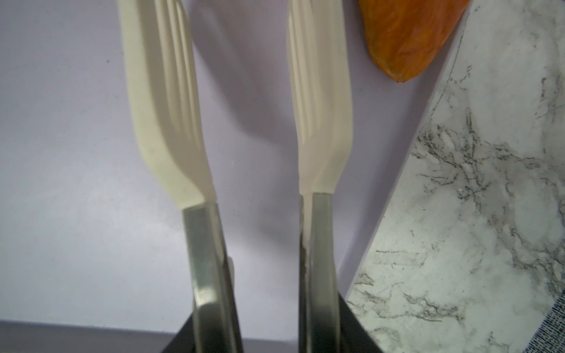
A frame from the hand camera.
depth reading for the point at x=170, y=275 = 4.9 inches
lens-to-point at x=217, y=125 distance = 4.5 inches
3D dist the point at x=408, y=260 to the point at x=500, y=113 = 5.5 inches
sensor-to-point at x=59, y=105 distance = 3.7 inches
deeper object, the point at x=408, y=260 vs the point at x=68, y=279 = The point at x=408, y=260
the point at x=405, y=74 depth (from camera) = 4.6 inches
